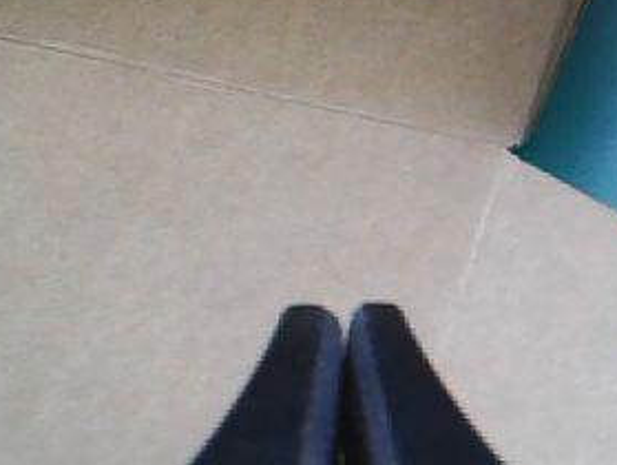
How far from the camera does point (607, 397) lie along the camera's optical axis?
26.4 centimetres

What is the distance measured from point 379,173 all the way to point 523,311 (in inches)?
2.19

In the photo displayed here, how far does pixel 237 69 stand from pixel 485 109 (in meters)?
0.08

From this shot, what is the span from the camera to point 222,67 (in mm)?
332

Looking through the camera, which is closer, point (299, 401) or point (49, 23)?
point (299, 401)

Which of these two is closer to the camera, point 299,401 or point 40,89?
point 299,401

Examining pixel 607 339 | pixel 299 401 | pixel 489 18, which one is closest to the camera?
pixel 299 401

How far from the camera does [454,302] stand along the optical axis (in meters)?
0.28

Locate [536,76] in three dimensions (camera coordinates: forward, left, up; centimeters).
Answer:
(31.6, -6.7, 4.5)

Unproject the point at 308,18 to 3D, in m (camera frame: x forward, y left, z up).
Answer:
(0.338, 0.000, 0.067)

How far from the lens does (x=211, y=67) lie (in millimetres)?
332

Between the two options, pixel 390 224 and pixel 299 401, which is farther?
pixel 390 224

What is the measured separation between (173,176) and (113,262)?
0.03 meters

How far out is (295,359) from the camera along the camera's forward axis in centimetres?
10.5

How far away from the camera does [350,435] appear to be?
9.9 cm

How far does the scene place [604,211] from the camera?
291mm

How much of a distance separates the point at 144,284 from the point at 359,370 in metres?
0.20

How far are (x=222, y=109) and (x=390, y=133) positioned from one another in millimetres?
51

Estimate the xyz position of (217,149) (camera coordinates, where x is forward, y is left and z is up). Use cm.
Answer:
(31.5, 2.6, 2.4)

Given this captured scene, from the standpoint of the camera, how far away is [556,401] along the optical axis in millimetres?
265

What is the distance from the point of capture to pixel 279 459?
89 mm

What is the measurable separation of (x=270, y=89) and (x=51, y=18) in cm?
8.2

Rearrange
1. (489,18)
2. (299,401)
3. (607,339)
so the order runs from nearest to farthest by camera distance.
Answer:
(299,401), (607,339), (489,18)
